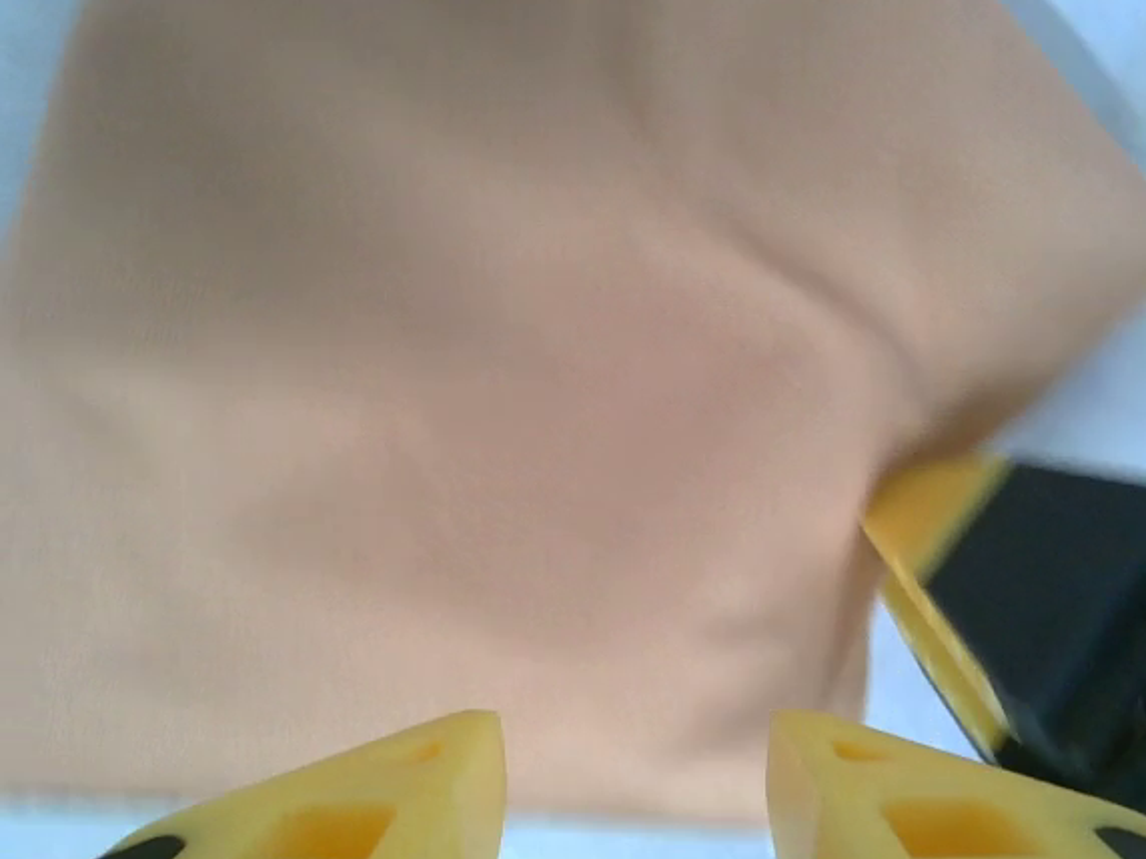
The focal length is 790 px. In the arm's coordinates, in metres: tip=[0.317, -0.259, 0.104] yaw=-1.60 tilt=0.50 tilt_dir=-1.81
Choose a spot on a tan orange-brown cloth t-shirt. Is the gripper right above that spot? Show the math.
Tan orange-brown cloth t-shirt: at (483, 331)
Going straight down, the gripper lands at: (427, 428)
Error right in the image ≈ 0.013 m
Error up in the image ≈ 0.018 m
Image right, in the arm's axes = (cos(yaw), sin(yaw)) = (cos(-1.60), sin(-1.60)) = (-0.029, -1.000)
Image up, in the arm's axes = (-sin(yaw), cos(yaw)) = (1.000, -0.029)
Move = error right * image right + error up * image up = 0.013 * (-0.029, -1.000) + 0.018 * (1.000, -0.029) = (0.018, -0.014) m
New position = tip + move = (0.317, -0.259) + (0.018, -0.014) = (0.335, -0.273) m
Distance to move = sqrt(0.018^2 + (-0.014)^2) = 0.023 m
Lined up (within 0.02 m)? 0.023 >= 0.02, so no
